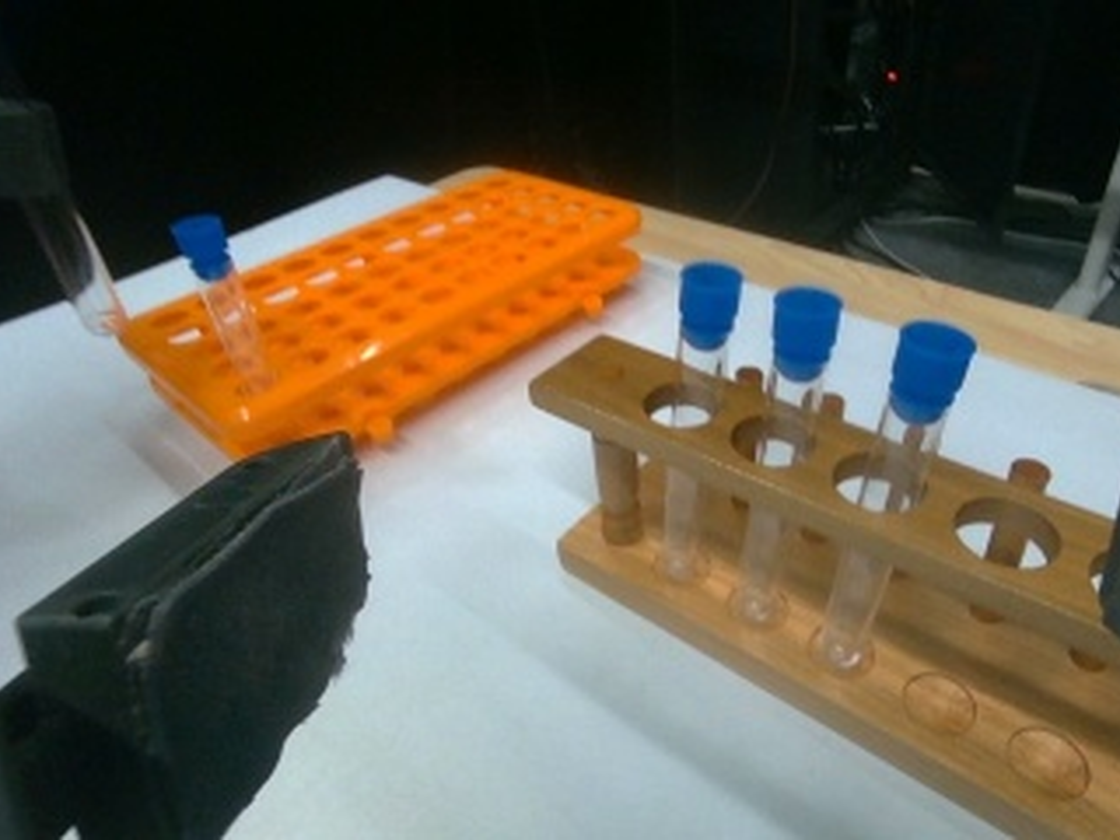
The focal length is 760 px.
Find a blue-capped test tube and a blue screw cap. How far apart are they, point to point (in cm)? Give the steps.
Blue-capped test tube: pixel (936, 344), depth ≈ 16.1 cm
Blue screw cap: pixel (806, 306), depth ≈ 17.9 cm
Gap in the image plane ≈ 2.6 cm
Depth gap = 17.9 - 16.1 = 1.8 cm
Total distance = √(gap in the image plane² + depth gap²) = √(2.6² + 1.8²) = 3.2 cm
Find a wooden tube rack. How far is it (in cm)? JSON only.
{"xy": [1002, 698], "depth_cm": 21.4}
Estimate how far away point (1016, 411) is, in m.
0.34
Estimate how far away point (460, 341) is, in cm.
37.4
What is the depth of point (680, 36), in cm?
143.6
